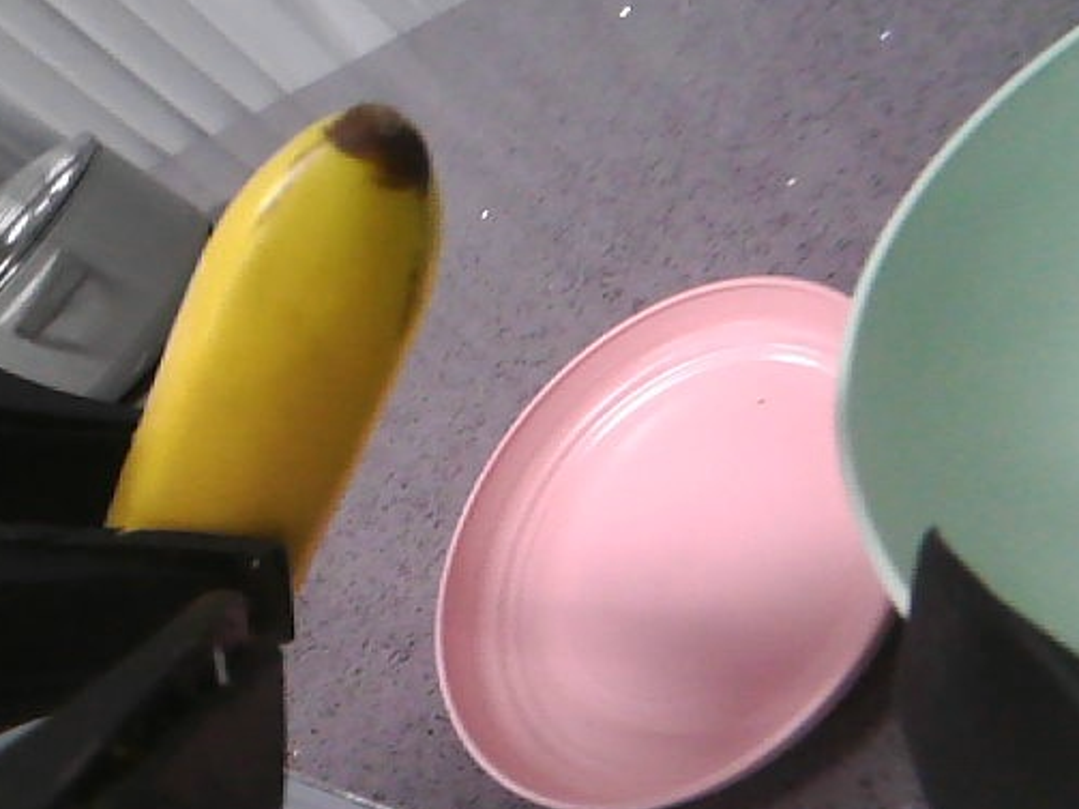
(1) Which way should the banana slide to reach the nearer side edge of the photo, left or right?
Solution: left
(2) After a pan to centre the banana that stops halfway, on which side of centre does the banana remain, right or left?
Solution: left
